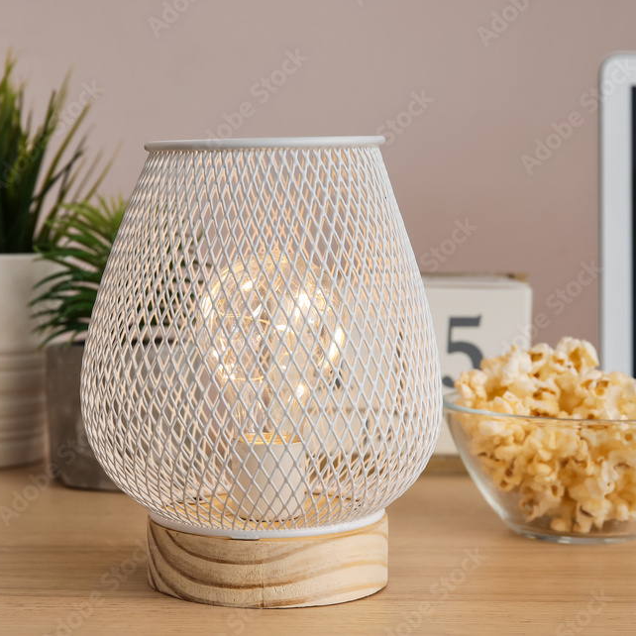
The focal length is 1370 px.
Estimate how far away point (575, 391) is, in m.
0.69
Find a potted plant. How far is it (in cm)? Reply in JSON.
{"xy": [73, 321], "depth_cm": 79.9}
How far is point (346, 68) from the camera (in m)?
1.01
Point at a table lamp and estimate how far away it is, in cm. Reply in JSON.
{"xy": [264, 367], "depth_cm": 58.4}
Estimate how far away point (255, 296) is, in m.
0.60
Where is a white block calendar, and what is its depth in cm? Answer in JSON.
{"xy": [476, 324], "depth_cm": 82.2}
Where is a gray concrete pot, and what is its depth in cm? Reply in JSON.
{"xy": [69, 420], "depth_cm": 77.6}
